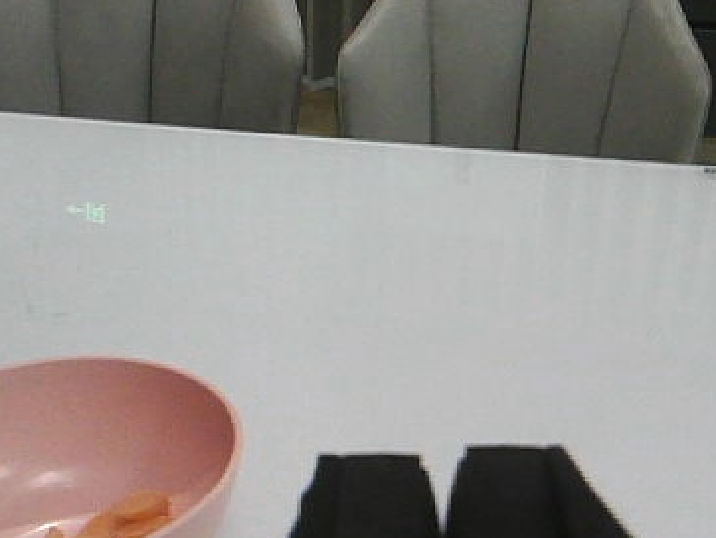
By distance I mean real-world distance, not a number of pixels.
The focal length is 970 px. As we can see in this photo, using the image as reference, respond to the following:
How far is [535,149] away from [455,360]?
0.827m

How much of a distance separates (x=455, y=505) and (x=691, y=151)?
3.789 feet

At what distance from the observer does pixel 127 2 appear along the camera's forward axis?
1.399m

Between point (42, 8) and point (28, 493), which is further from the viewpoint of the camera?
point (42, 8)

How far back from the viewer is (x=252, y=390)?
50.3 cm

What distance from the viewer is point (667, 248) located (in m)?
0.700

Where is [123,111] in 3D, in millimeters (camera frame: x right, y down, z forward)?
(-337, -227, 1429)

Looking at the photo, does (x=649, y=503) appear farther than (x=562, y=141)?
No

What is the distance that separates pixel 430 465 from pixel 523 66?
95.5cm

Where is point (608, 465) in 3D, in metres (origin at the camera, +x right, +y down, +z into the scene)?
(0.117, 0.092, 0.449)

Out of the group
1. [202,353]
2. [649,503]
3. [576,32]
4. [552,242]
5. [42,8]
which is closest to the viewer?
[649,503]

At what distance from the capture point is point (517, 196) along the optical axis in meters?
0.790

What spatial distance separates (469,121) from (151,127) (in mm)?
516

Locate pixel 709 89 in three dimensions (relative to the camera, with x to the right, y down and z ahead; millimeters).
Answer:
(423, -216, 1150)

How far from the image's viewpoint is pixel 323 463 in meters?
0.111

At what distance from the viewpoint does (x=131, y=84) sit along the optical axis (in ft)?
4.664

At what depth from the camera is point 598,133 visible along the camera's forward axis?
4.146ft

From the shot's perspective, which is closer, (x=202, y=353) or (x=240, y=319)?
(x=202, y=353)

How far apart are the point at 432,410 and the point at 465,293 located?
5.55 inches

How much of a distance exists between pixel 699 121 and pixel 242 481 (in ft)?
2.962

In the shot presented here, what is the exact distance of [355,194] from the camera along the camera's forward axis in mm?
782

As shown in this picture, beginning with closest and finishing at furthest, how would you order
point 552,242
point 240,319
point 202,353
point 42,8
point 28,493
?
1. point 28,493
2. point 202,353
3. point 240,319
4. point 552,242
5. point 42,8

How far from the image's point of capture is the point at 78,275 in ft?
2.054
